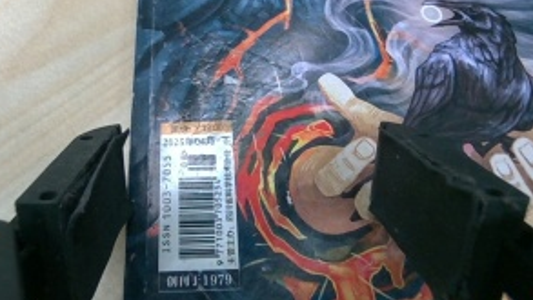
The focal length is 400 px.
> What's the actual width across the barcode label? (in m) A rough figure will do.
Measured across, the barcode label comes to 0.02 m.
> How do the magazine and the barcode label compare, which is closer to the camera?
Of the magazine and the barcode label, the shallower in depth is the barcode label.
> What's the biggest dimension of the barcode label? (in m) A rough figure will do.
The true length of the barcode label, not its pixel size, is 0.04 m.
